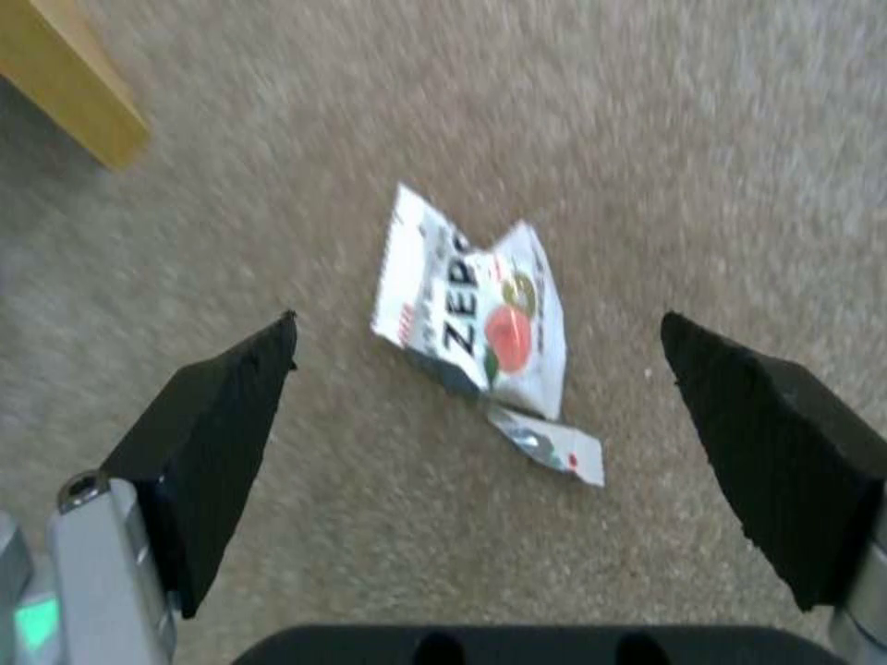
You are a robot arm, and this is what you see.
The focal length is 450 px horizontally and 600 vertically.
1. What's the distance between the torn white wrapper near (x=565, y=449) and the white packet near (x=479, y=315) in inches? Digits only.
2.2
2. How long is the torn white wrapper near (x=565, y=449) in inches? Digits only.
1.9
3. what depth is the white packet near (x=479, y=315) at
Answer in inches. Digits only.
7.5
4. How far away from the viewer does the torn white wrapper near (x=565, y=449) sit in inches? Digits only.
7.3
